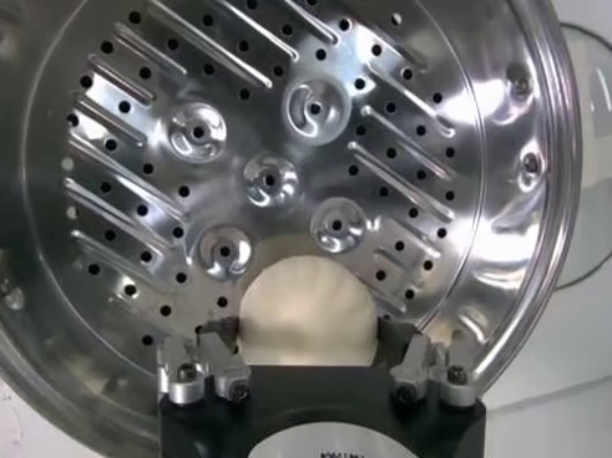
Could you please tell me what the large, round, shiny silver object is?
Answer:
It appears to be a metal steamer pan or basket.
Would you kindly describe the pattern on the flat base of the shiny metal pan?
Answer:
It has many small round holes, along with raised diagonal ridges and a few round dimples.
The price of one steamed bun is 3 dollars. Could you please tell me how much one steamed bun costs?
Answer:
3 dollars
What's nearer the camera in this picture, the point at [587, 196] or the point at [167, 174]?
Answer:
point at [167, 174]
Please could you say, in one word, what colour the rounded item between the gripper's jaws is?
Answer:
Cream
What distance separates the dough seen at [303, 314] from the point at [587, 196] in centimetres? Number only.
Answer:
41.7
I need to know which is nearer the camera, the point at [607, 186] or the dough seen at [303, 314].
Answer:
dough seen at [303, 314]
